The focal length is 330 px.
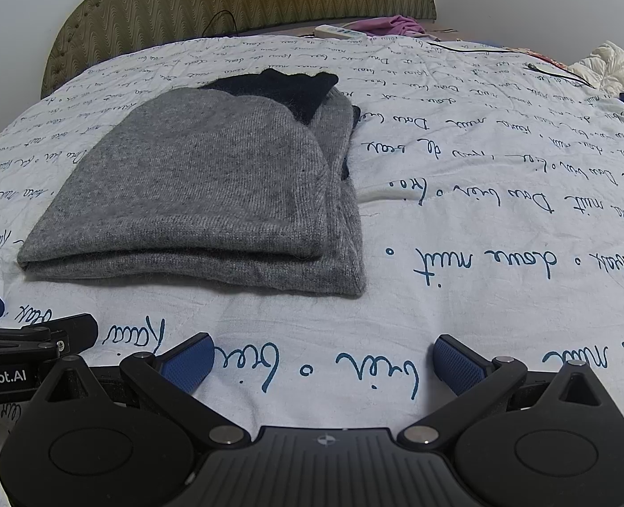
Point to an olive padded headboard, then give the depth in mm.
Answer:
(240, 2), 950 mm

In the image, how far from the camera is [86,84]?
0.531 meters

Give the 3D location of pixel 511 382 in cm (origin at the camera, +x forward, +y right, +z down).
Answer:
(6.8, 5.0, 3.2)

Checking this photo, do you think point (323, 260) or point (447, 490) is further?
point (323, 260)

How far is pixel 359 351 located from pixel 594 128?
52.5cm

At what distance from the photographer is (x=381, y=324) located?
5.82 inches

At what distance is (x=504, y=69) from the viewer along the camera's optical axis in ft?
1.570

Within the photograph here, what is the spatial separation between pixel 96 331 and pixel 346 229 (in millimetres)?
141

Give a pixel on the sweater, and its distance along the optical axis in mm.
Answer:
(204,185), 189 mm

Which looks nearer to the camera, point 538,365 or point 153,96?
point 538,365

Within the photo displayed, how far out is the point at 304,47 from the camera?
543 millimetres

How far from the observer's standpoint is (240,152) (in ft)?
0.630

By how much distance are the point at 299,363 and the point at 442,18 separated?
7.736 ft

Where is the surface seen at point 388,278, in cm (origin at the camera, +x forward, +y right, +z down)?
(16.6, 3.9, 1.3)

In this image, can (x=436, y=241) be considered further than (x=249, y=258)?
Yes

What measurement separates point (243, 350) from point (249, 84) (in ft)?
0.847

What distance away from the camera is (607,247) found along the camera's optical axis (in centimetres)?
16.9

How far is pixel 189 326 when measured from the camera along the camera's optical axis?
0.502 feet

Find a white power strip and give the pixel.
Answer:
(338,31)

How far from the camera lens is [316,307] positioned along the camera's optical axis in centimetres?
15.3
